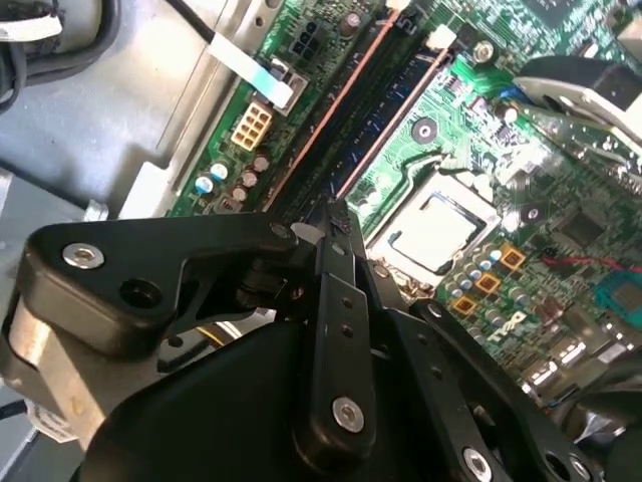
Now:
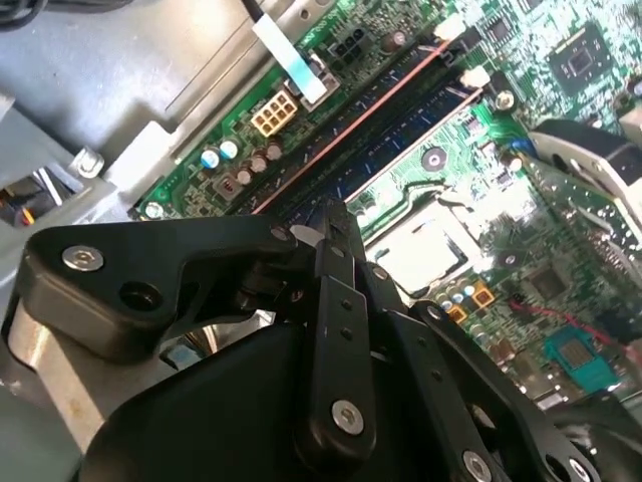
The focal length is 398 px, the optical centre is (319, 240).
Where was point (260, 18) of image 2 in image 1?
[212, 39]
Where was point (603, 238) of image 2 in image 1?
[619, 171]
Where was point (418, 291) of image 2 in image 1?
[443, 266]
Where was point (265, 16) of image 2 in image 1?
[217, 36]
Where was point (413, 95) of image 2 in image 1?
[385, 72]
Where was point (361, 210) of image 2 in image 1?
[363, 198]
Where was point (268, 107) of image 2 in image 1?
[244, 122]
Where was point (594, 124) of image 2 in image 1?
[588, 50]
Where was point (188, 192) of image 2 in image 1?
hidden
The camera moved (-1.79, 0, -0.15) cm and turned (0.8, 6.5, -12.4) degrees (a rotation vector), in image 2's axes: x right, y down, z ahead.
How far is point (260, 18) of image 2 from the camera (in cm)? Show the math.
Match in image 1: (212, 39)
Lens distortion: small
Without the rotation = (212, 39) rotated by (-0.8, -6.5, 12.4) degrees = (210, 16)
Shift in x = 210 − 260 = -50 px
Pixels from centre = 210 − 319 = -109 px
Depth = (focal length × move right − pixels from centre × move ahead) ÷ shift = (398 × (-1.79) − (-109) × (-0.15)) ÷ (-50) = (-712.42 − 16.35) ÷ (-50) = -728.77 ÷ (-50) = 14.6 cm
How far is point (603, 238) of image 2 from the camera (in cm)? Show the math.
Match in image 1: (619, 171)
Lens distortion: small
Without the rotation = (619, 171) rotated by (-0.8, -6.5, 12.4) degrees = (560, 238)
Shift in x = 560 − 603 = -43 px
Pixels from centre = 560 − 319 = 241 px
Depth = (focal length × move right − pixels from centre × move ahead) ÷ shift = (398 × (-1.79) − 241 × (-0.15)) ÷ (-43) = (-712.42 − (-36.15)) ÷ (-43) = -676.27 ÷ (-43) = 15.7 cm
